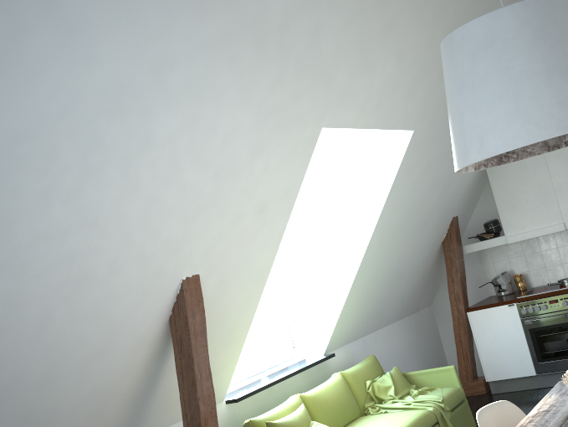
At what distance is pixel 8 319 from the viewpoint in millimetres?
3326

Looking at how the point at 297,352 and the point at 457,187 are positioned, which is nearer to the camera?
the point at 297,352

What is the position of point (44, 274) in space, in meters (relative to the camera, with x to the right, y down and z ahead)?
(-1.09, 0.28, 3.38)

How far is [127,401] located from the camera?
4.41m

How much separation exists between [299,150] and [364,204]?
1728mm

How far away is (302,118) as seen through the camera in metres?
4.55

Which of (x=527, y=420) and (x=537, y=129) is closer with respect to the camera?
(x=537, y=129)

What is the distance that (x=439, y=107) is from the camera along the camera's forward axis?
6185 millimetres

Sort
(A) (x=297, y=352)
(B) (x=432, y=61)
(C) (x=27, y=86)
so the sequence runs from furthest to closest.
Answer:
1. (A) (x=297, y=352)
2. (B) (x=432, y=61)
3. (C) (x=27, y=86)

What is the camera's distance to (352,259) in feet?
20.9

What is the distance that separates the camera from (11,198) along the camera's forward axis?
9.95 feet

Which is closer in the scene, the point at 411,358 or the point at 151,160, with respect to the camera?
the point at 151,160

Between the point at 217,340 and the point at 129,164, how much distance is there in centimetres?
182

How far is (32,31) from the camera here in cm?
276

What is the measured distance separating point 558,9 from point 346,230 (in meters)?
3.86

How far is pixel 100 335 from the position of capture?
392cm

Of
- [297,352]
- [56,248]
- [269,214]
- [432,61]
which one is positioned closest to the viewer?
[56,248]

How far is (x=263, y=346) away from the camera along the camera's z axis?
2761 cm

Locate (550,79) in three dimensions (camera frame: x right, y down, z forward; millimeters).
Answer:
(927, -463, 2592)

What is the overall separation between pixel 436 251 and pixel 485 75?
17.5 feet

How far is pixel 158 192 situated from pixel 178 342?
1036 mm

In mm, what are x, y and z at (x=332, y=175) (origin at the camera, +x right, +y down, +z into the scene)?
(420, -329, 6431)

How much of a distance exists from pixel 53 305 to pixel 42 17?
4.59 feet
